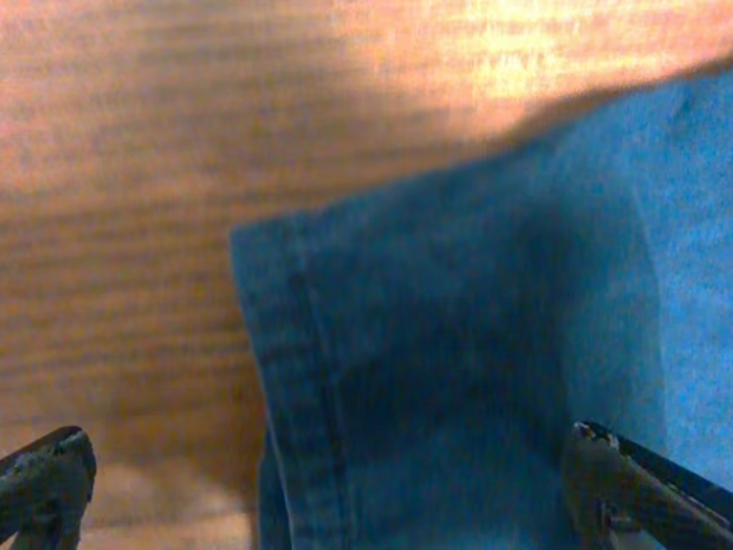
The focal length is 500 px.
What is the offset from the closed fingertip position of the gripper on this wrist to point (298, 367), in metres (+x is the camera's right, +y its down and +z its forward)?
(-0.006, -0.015, 0.008)

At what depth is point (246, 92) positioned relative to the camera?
0.351 feet

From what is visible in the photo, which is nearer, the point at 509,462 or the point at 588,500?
the point at 588,500

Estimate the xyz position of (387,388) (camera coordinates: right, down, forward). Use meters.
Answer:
(0.004, 0.024, 0.106)

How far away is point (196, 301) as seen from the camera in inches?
4.07

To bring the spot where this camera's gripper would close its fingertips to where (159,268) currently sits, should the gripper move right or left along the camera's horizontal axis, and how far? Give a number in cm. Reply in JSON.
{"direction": "left", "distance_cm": 3.6}

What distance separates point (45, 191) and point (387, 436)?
3.52 inches

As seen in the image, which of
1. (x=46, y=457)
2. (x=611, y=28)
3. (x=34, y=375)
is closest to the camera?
(x=46, y=457)

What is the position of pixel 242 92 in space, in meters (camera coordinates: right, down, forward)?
(-0.027, -0.040, 0.107)

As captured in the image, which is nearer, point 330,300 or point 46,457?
point 46,457

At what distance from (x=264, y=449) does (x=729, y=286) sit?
0.110m

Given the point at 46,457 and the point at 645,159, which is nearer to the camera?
the point at 46,457

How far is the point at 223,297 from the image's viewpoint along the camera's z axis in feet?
0.342

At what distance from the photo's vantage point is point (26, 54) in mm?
101

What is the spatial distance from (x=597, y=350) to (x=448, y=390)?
1.35 inches

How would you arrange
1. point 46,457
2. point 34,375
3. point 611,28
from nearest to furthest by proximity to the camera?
point 46,457 < point 34,375 < point 611,28

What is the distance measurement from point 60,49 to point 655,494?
13.7cm

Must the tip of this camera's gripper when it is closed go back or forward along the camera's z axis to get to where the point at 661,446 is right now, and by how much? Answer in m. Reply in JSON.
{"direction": "forward", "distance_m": 0.019}

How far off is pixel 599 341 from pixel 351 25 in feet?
0.293

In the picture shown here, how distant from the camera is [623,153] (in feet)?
0.377

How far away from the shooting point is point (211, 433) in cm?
10.2

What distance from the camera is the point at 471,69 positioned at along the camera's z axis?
114 mm

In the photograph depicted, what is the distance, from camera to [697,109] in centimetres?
11.8

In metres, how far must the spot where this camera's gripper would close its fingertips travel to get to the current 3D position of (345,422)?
0.010

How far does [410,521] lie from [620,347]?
2.35 inches

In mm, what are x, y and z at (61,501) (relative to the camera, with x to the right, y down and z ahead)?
(-53, 39, 81)

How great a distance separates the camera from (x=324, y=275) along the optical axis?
0.345 ft
